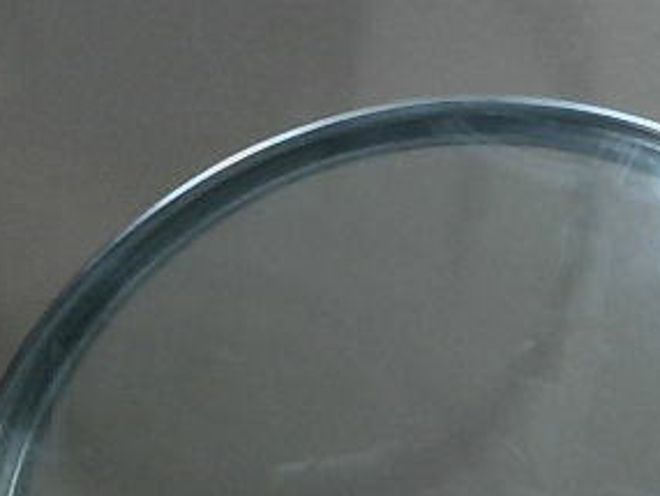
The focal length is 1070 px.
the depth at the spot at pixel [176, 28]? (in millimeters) 290 millimeters
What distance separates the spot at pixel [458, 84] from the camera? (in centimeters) 29 centimeters
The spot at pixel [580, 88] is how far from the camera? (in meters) 0.28 meters
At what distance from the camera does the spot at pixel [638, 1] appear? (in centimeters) 28 centimeters
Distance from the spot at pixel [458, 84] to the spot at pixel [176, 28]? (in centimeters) 8 centimeters
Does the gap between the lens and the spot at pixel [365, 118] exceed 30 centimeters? no
